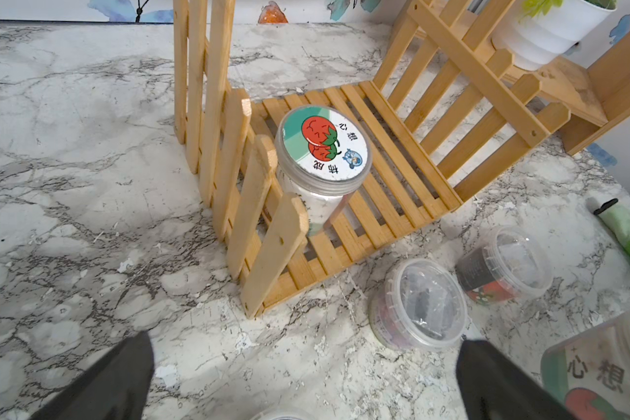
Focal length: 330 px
Which is closest to the camera between the small cup at (x=503, y=270) and the white pot at (x=539, y=37)?
The small cup
